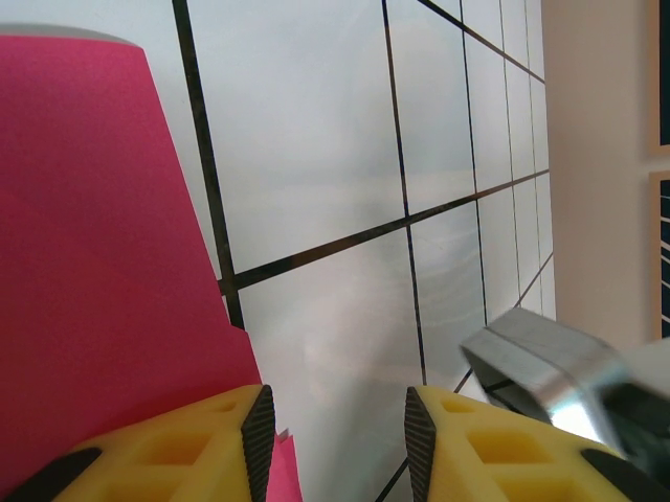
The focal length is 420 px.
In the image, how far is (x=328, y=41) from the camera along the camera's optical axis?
13.4 cm

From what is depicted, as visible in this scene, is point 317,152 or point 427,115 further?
point 427,115

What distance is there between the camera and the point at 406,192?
0.179 m

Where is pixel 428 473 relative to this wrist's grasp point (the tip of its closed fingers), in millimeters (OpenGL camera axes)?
(16, -7, 17)

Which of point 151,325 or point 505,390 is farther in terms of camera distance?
point 505,390

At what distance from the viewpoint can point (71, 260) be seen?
7.0cm

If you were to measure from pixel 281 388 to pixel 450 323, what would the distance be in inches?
5.11

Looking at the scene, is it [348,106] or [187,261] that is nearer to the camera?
[187,261]

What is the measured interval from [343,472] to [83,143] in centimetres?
12.4

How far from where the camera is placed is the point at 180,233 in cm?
8.8

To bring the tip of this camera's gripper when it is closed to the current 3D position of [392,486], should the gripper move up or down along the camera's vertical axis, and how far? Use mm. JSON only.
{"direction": "down", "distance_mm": 60}

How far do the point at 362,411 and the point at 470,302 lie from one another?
0.410 feet

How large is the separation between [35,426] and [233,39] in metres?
0.092

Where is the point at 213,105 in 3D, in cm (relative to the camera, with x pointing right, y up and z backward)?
(-2.8, 3.5, -9.7)

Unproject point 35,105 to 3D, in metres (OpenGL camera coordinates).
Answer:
(-0.048, 0.024, -0.066)

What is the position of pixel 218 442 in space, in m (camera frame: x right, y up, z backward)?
(-0.019, -0.031, -0.067)

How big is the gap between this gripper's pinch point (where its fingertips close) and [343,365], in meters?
0.046

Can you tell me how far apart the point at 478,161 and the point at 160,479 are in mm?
254

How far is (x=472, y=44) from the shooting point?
257mm

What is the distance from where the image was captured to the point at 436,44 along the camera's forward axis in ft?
0.683

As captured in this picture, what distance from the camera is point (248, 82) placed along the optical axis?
10.6 centimetres

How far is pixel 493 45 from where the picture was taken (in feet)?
0.977

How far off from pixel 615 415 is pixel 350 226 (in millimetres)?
90

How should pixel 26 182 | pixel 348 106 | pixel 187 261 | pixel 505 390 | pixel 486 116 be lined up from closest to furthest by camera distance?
pixel 26 182
pixel 187 261
pixel 505 390
pixel 348 106
pixel 486 116

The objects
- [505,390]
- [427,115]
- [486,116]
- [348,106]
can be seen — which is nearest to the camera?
[505,390]

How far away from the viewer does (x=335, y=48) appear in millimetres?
137

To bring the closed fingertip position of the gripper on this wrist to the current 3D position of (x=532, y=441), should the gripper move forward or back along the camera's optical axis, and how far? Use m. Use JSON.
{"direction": "back", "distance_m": 0.026}
